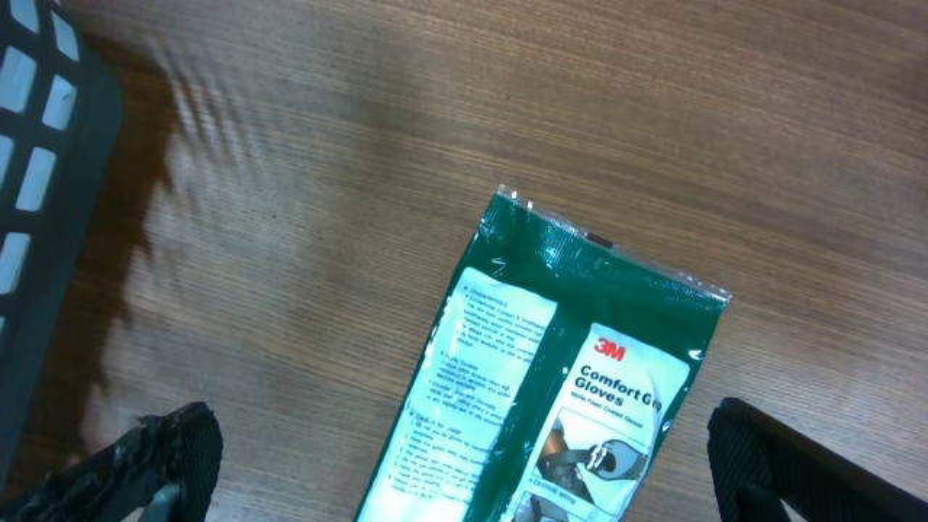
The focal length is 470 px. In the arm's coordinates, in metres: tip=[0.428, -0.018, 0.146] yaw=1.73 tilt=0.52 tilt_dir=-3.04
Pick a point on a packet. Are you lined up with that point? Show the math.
Packet: pixel (574, 326)
Where the gripper would land: (452, 346)
Offset right in the image ≈ 0.062 m
Offset up in the image ≈ 0.010 m
Image right, in the arm's axes = (cos(yaw), sin(yaw)) = (cos(1.73), sin(1.73)) = (-0.159, 0.987)
Image up, in the arm's axes = (-sin(yaw), cos(yaw)) = (-0.987, -0.159)
Move = offset right × image right + offset up × image up = 0.062 × (-0.159, 0.987) + 0.010 × (-0.987, -0.159) = (-0.020, 0.060) m
New position = tip + move = (0.428, -0.018) + (-0.020, 0.060) = (0.408, 0.042) m
Distance to move = √((-0.020)² + 0.060²) = 0.063 m
Lined up (within 0.02 m)? 0.063 ≥ 0.02, so no
